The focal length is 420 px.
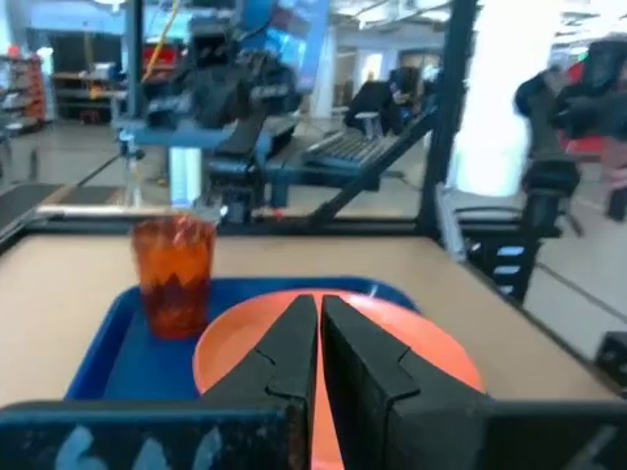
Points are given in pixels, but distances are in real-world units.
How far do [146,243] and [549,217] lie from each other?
2.901 feet

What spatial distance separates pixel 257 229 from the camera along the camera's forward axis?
884 mm

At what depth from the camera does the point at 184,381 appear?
43.4 centimetres

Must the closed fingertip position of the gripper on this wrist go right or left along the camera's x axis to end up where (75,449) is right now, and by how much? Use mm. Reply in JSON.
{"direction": "left", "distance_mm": 22}

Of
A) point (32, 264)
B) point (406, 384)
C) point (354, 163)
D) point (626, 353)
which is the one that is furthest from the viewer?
point (354, 163)

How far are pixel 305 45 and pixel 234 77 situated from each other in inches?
53.14

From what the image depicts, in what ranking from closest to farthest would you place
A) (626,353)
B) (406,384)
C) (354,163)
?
(406,384)
(626,353)
(354,163)

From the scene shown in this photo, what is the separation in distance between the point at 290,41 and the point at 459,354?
139.2cm

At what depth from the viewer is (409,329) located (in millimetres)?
499

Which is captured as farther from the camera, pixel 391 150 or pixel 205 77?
pixel 391 150

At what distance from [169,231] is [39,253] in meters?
0.36

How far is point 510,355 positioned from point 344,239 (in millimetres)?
426

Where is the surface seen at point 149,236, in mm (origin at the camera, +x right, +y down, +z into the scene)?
(-200, 2, 500)

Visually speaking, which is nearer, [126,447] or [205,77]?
[126,447]

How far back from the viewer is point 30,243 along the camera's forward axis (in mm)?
752

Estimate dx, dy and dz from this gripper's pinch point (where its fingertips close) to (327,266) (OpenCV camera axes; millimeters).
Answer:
(21, 37, 648)

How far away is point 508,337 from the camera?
56.8 cm

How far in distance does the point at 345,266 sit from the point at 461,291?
0.20 m

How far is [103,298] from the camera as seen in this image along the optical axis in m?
0.59

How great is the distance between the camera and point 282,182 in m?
1.33

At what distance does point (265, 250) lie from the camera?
0.81 metres

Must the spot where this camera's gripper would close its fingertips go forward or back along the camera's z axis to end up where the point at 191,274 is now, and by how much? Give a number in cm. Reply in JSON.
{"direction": "forward", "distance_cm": 37.7}

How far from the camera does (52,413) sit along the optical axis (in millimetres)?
33

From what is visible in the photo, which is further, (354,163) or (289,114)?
(354,163)

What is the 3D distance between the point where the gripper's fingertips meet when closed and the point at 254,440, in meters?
0.07

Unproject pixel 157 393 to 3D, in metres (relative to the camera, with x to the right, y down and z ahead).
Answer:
(-0.157, 0.160, 0.411)

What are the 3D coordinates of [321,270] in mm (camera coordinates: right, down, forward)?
(13, 63, 744)
